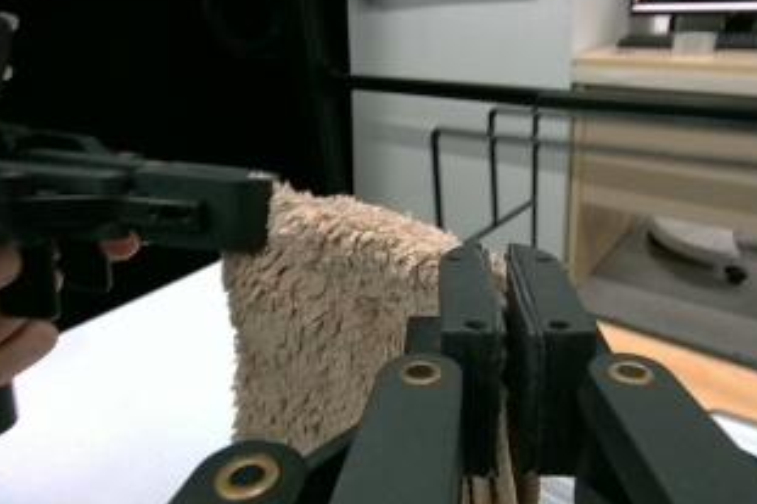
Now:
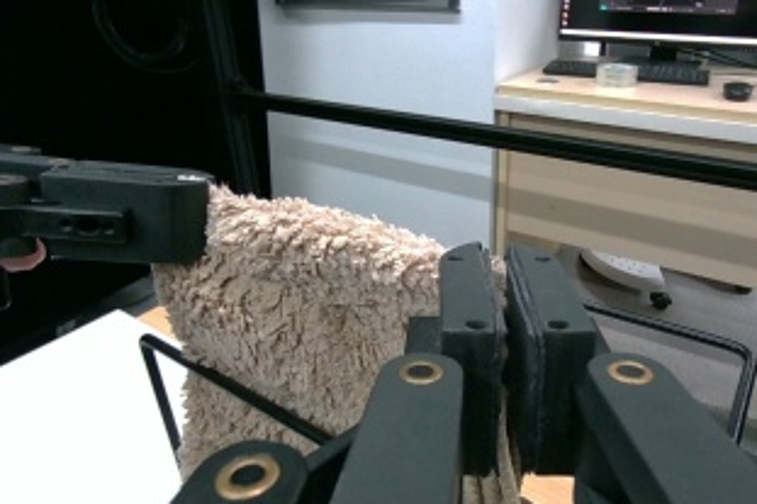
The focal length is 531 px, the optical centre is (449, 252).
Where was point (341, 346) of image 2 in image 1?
moved
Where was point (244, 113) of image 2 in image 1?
[332, 93]
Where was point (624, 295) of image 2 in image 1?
[696, 270]
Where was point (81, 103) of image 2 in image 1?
[192, 86]
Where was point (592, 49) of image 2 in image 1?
[664, 25]
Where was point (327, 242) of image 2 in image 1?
moved
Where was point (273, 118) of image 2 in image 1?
[357, 96]
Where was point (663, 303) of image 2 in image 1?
[738, 277]
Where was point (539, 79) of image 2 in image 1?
[615, 51]
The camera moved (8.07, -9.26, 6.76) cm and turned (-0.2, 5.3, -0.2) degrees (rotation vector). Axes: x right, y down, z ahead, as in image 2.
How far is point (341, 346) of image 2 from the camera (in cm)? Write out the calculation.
In image 1: it moved, so can't triangulate
Depth by eye ≈ 15.7 cm
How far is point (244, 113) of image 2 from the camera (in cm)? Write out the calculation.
In image 1: (332, 93)
Lens distortion: small
Corrected for the turn = (332, 93) rotated by (0.2, -5.3, 0.2) degrees = (280, 86)
Disparity in x = 280 - 244 = 36 px
Pixels from centre = 280 - 449 = -169 px
Depth = (focal length · move right - pixels from centre · move ahead) / disparity = (531 · 8.07 - (-169) · 6.76) / 36 = (4285.17 - (-1142.44)) / 36 = 5427.61 / 36 = 150.8 cm
